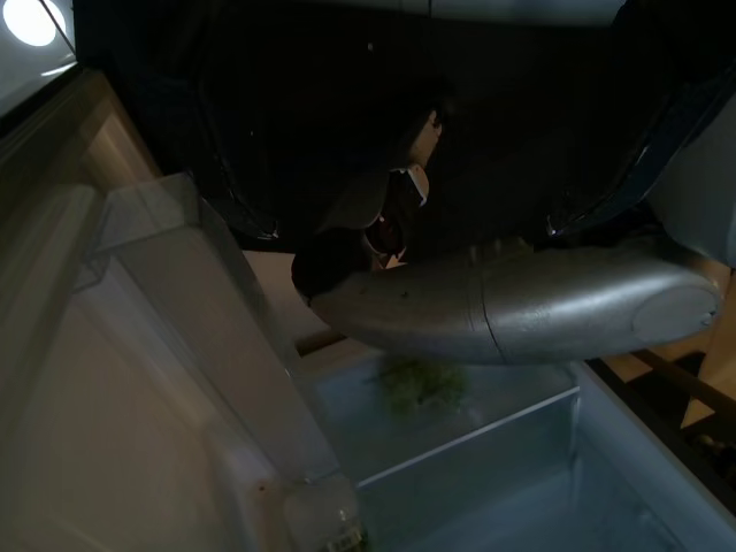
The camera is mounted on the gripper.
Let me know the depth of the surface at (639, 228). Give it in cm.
About 31.1 cm.

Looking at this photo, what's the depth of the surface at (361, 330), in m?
About 0.427 m.

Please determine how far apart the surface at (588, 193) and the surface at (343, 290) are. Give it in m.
About 0.360 m.

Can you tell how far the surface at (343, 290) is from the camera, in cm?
About 44.5 cm.

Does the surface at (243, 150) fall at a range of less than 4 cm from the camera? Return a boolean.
False

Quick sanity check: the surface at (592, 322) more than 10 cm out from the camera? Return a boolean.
True

